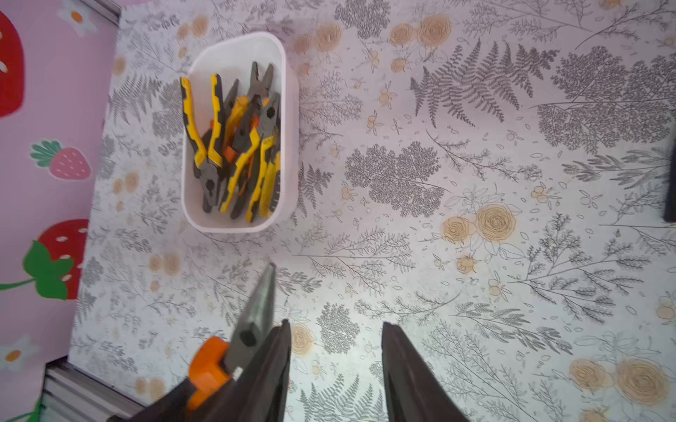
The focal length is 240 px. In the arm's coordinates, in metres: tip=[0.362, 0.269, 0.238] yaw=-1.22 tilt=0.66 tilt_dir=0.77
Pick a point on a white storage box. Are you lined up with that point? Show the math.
White storage box: at (238, 55)
Going straight down, the gripper lands at: (385, 272)
Gap right in the image ~ -0.204 m
Gap up in the image ~ 0.292 m
Image right, in the arm's axes = (cos(yaw), sin(yaw)) = (cos(-1.22), sin(-1.22)) = (0.344, -0.939)
Image up, in the arm's axes = (-sin(yaw), cos(yaw)) = (0.939, 0.344)
Move = gap right * image right + gap up * image up = -0.204 * (0.344, -0.939) + 0.292 * (0.939, 0.344) = (0.204, 0.292) m
Target = tip + move = (0.362, 0.269) + (0.204, 0.292) = (0.566, 0.561) m
Distance to move = sqrt(0.204**2 + 0.292**2) = 0.356 m
Lined up (within 0.02 m)? 0.356 >= 0.02, so no
